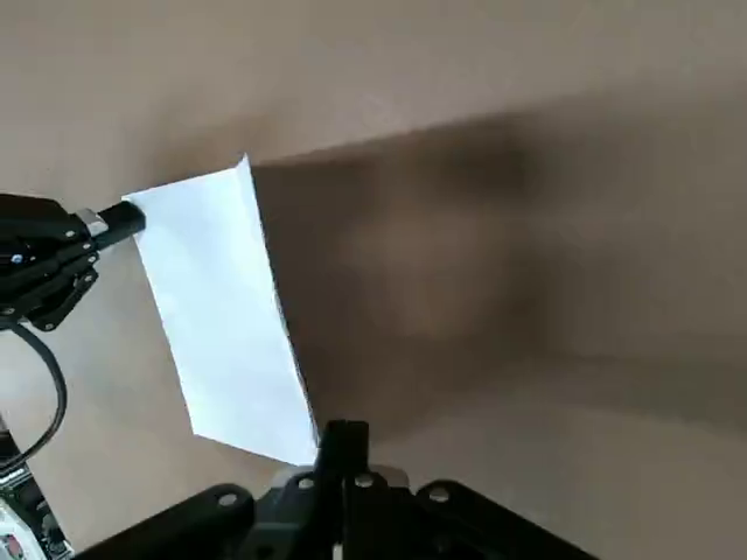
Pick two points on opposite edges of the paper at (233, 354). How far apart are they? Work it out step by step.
Actual span ≈ 20.9 cm
Endpoints: (186, 179), (260, 454)
Apparent span = √((260 - 186)² + (454 - 179)²) = 285 px
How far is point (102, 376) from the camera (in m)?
0.527
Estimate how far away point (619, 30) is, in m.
0.132
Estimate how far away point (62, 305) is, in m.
0.307
